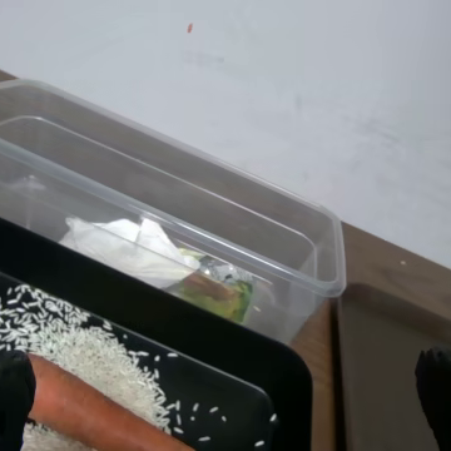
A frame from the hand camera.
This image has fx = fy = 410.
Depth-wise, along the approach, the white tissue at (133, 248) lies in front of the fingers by 19.7 cm.
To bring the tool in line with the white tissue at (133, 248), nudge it left.
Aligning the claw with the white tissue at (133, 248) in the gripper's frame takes 7.0 cm to the left and 7.9 cm down.
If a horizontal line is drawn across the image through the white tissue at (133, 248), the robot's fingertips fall below it.
